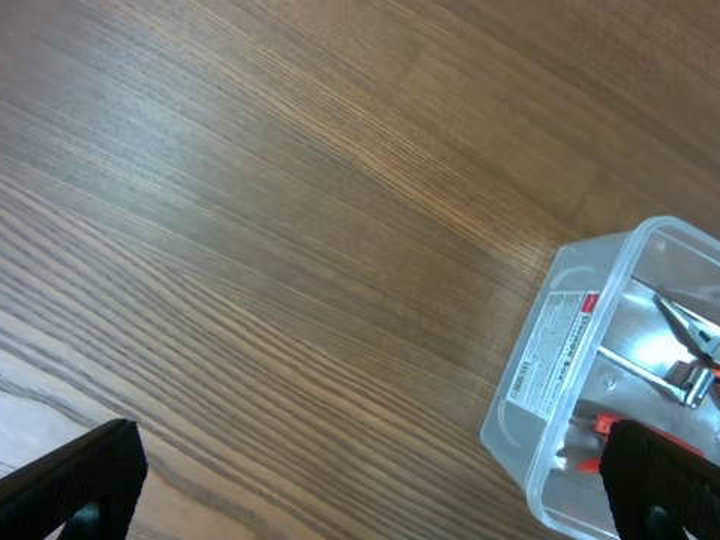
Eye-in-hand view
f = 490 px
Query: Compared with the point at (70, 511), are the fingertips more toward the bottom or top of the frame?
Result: The fingertips are nearer the top of the frame than the point at (70, 511).
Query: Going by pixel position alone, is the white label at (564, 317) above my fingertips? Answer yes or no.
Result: Yes.
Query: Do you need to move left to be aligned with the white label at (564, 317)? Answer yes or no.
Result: No
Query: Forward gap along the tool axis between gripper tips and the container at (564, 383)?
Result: Estimated 5.5 in.
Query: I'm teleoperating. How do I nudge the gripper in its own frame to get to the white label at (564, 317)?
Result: Move the gripper 4.6 in right, 3.4 in down and 7.4 in forward.
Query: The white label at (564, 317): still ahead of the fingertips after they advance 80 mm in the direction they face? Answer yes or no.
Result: Yes
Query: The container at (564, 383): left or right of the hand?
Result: Easy: right.
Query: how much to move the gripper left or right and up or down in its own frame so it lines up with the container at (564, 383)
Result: The sideways and vertical offset from the gripper's axis to the container at (564, 383) is 4.1 in right and 3.9 in down.
